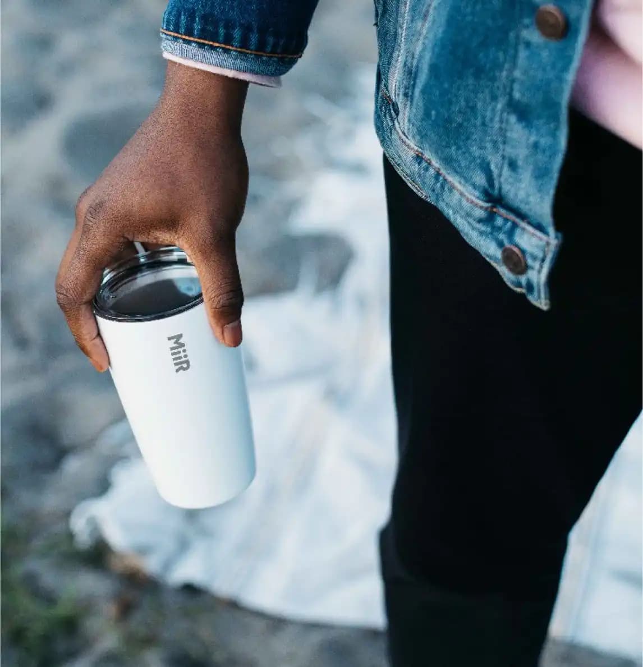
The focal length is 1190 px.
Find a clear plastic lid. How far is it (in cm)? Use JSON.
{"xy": [148, 288], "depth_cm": 85.3}
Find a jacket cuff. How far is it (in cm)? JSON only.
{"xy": [225, 55], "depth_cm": 76.8}
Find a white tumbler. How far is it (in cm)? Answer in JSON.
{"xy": [176, 380], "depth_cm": 83.5}
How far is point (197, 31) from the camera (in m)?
0.760
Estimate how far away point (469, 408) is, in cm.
83.8
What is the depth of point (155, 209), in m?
0.777
